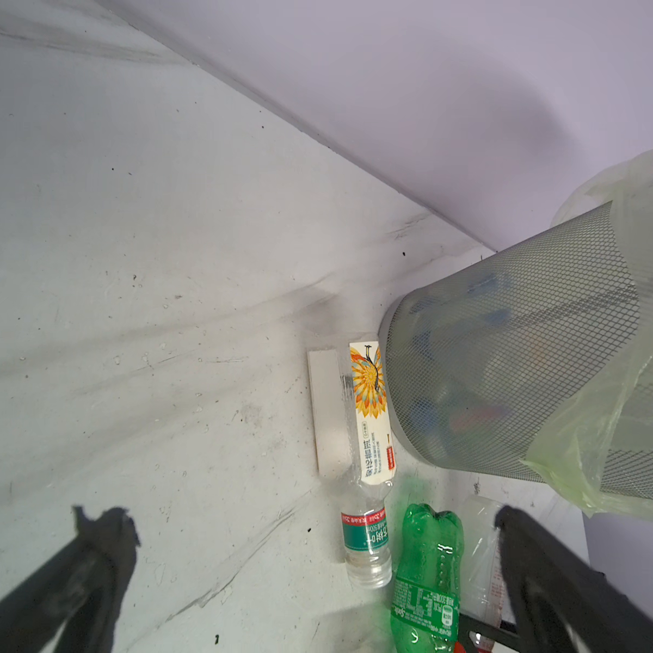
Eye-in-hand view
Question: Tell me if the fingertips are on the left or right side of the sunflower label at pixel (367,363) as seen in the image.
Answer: left

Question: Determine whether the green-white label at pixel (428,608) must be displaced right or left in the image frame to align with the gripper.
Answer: left

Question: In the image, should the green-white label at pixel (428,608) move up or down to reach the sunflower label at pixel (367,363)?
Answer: up

